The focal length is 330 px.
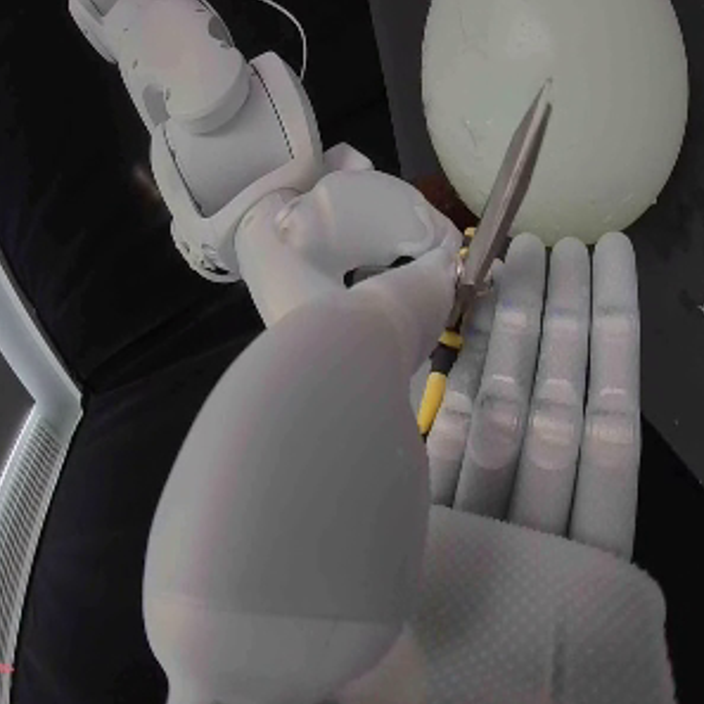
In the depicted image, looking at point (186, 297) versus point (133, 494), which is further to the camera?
point (186, 297)

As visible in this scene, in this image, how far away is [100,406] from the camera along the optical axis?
120.6 centimetres

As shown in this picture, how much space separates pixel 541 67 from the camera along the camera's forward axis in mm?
97

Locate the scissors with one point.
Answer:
(498, 202)

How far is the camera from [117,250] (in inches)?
42.46

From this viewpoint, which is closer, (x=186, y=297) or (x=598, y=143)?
(x=598, y=143)

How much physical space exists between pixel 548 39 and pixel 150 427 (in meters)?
1.24

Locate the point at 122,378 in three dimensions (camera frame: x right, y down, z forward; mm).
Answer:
(-1040, 95, 1251)

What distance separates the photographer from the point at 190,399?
1.03 m

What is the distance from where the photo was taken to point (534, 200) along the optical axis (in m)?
0.13

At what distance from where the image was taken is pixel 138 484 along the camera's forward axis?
85.3 centimetres

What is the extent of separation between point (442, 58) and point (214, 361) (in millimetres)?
1137

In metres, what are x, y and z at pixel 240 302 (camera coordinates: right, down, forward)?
(-0.449, -0.159, 1.248)

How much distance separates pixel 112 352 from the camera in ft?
4.05

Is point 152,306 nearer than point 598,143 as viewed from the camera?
No

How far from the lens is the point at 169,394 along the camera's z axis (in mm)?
1086

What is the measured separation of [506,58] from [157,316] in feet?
4.75

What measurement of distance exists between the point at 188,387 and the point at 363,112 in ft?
3.17
